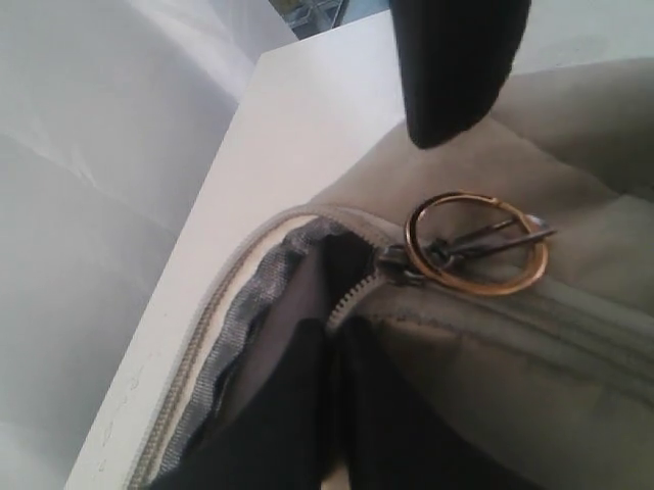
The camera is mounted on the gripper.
Along the camera's viewing axis, pixel x=122, y=358 is 565 mm out.
A straight line from pixel x=107, y=461 to pixel x=122, y=358 would be 137 mm long.
The z-distance from the camera to pixel x=107, y=461 is 447 mm.
From the viewpoint of this photo, pixel x=136, y=396 is 472 mm away.
Comparing pixel x=130, y=126 and pixel x=308, y=443, the more distant object is pixel x=130, y=126.
In camera coordinates, pixel x=113, y=193 has a depth of 569 mm.
In camera coordinates, pixel x=80, y=449 has a depth of 520 mm.
